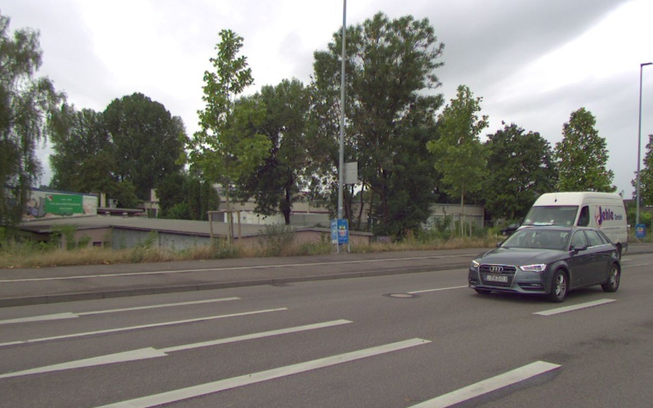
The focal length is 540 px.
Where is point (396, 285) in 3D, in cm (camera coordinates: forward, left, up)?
(1240, -160, -181)

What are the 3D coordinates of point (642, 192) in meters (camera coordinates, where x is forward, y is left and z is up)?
(38.76, -22.09, 0.76)

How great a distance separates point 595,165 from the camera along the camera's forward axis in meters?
34.2

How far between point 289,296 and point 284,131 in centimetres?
3279

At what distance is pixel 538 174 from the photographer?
77.5 metres

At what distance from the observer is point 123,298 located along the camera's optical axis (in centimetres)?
1002

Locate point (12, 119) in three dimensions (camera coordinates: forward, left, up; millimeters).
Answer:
(34969, 20759, 5364)

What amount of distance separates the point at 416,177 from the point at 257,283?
28.8 meters

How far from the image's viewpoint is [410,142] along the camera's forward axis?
39.5m

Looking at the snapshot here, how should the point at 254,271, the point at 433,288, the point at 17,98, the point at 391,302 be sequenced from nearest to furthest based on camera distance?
the point at 391,302, the point at 433,288, the point at 254,271, the point at 17,98

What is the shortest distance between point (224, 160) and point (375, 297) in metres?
9.27

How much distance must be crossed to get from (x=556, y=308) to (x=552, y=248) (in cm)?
164

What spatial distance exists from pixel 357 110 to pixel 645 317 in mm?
32282

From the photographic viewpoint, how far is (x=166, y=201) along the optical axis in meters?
75.6

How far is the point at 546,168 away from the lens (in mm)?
79994

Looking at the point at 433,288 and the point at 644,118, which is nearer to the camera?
the point at 433,288

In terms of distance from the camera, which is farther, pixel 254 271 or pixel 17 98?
pixel 17 98

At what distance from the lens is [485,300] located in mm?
10205

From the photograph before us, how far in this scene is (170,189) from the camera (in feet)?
248

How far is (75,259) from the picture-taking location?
13.8 metres

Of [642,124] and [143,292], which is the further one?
[642,124]

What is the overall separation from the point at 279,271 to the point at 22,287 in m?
6.11

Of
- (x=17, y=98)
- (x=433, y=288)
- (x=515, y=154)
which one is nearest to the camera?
(x=433, y=288)
